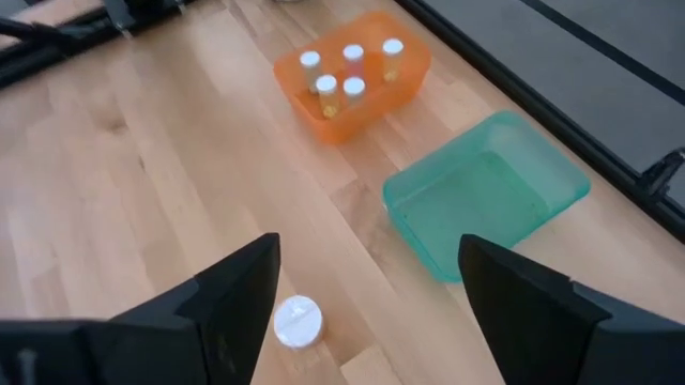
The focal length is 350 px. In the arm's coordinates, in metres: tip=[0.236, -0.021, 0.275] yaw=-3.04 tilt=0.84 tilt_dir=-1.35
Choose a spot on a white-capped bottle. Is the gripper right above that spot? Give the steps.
White-capped bottle: at (310, 58)
Where the gripper would land: (388, 335)
Gap right in the image ≈ -0.083 m
Gap up in the image ≈ 0.345 m
Image right, in the arm's axes = (cos(yaw), sin(yaw)) = (cos(-3.04), sin(-3.04)) = (-0.995, -0.101)
Image up, in the arm's axes = (-sin(yaw), cos(yaw)) = (0.101, -0.995)
Move = gap right × image right + gap up × image up = -0.083 × (-0.995, -0.101) + 0.345 × (0.101, -0.995) = (0.117, -0.335) m
New position = tip + move = (0.236, -0.021) + (0.117, -0.335) = (0.353, -0.356) m
Length of the move = √(0.117² + (-0.335)²) = 0.355 m
Lined up (within 0.02 m)? 0.355 ≥ 0.02, so no
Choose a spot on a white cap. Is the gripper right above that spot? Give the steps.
White cap: at (298, 319)
Where the gripper would land: (388, 335)
Gap right in the image ≈ -0.082 m
Gap up in the image ≈ 0.008 m
Image right, in the arm's axes = (cos(yaw), sin(yaw)) = (cos(-3.04), sin(-3.04)) = (-0.995, -0.101)
Image up, in the arm's axes = (-sin(yaw), cos(yaw)) = (0.101, -0.995)
Move = gap right × image right + gap up × image up = -0.082 × (-0.995, -0.101) + 0.008 × (0.101, -0.995) = (0.082, 0.000) m
New position = tip + move = (0.236, -0.021) + (0.082, 0.000) = (0.318, -0.021) m
Length of the move = √(0.082² + 0.000²) = 0.082 m
Lined up (within 0.02 m)? 0.082 ≥ 0.02, so no
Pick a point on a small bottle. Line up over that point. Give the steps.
Small bottle: at (393, 47)
Where the gripper would land: (388, 335)
Gap right in the image ≈ 0.028 m
Gap up in the image ≈ 0.355 m
Image right, in the arm's axes = (cos(yaw), sin(yaw)) = (cos(-3.04), sin(-3.04)) = (-0.995, -0.101)
Image up, in the arm's axes = (-sin(yaw), cos(yaw)) = (0.101, -0.995)
Move = gap right × image right + gap up × image up = 0.028 × (-0.995, -0.101) + 0.355 × (0.101, -0.995) = (0.008, -0.356) m
New position = tip + move = (0.236, -0.021) + (0.008, -0.356) = (0.244, -0.377) m
Length of the move = √(0.008² + (-0.356)²) = 0.356 m
Lined up before the move (within 0.02 m)? 0.356 ≥ 0.02, so no
